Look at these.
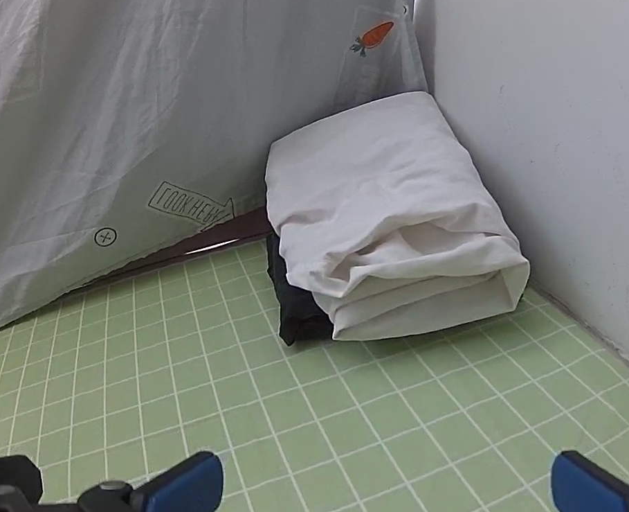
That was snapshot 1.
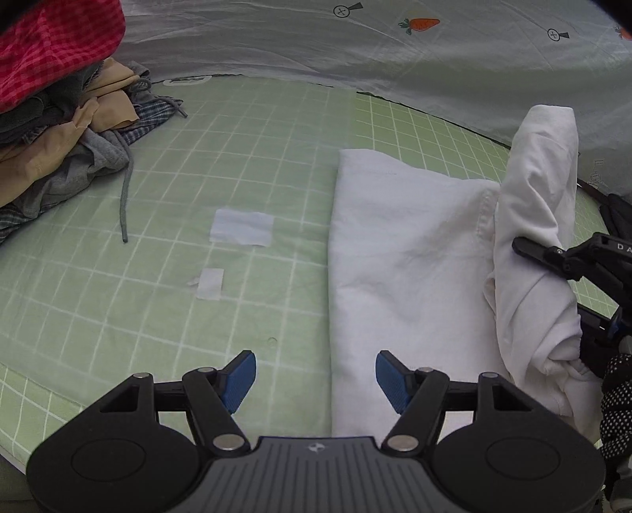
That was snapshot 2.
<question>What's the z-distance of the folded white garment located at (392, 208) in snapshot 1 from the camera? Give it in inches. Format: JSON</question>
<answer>{"value_in": 19.2}</answer>
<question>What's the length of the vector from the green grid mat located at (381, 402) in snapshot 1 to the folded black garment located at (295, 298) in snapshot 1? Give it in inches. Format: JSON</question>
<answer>{"value_in": 5.5}</answer>
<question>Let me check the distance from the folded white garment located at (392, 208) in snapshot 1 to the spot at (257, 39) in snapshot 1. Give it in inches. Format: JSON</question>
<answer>{"value_in": 11.4}</answer>
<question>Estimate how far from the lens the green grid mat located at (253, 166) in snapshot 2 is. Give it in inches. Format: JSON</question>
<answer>{"value_in": 12.4}</answer>
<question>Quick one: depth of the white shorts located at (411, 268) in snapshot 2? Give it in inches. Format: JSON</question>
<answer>{"value_in": 9.3}</answer>
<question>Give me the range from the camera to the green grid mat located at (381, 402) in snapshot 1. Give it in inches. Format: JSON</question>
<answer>{"value_in": 17.1}</answer>
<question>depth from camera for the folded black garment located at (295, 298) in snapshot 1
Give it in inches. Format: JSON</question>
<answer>{"value_in": 20.2}</answer>
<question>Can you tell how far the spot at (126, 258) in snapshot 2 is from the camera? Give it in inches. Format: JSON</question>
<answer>{"value_in": 9.3}</answer>
